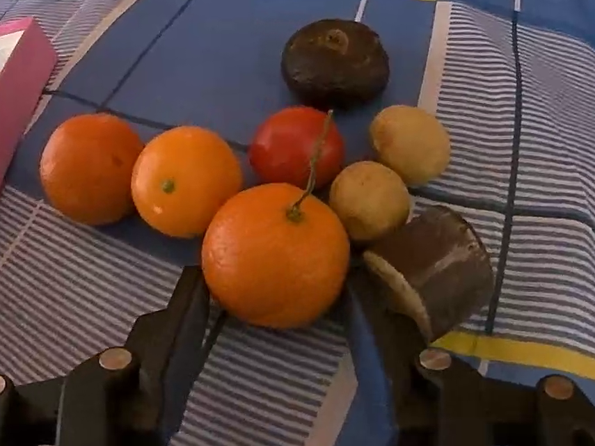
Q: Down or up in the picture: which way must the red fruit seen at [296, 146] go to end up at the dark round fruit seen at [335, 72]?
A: up
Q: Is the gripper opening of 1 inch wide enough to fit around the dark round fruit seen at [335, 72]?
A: no
